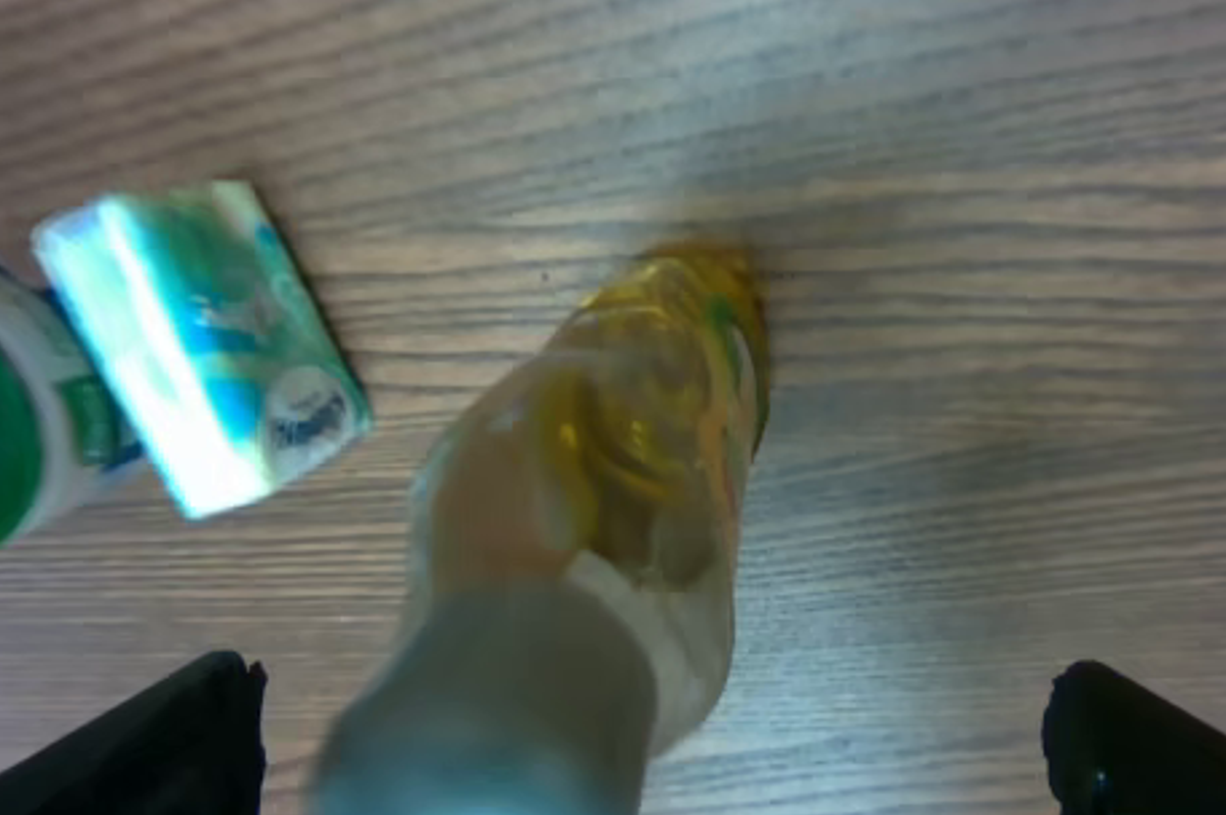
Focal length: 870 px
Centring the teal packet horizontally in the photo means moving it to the right.
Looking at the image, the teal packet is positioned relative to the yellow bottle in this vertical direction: up.
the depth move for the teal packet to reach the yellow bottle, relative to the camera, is closer
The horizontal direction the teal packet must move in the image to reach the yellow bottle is right.
